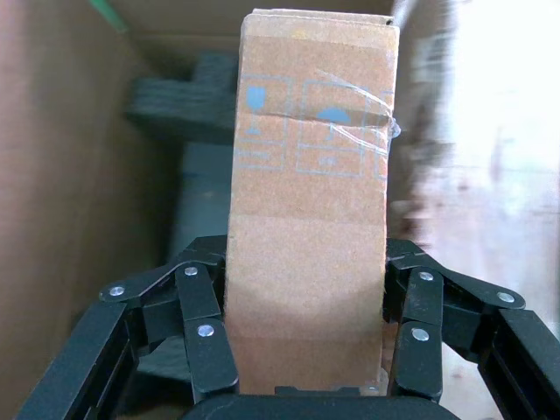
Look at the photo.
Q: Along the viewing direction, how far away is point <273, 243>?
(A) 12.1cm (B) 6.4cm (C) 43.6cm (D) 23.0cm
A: (A)
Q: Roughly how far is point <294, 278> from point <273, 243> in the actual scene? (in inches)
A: 0.5in
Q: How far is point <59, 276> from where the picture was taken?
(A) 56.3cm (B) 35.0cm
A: (B)
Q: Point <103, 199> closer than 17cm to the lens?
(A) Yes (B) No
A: (B)
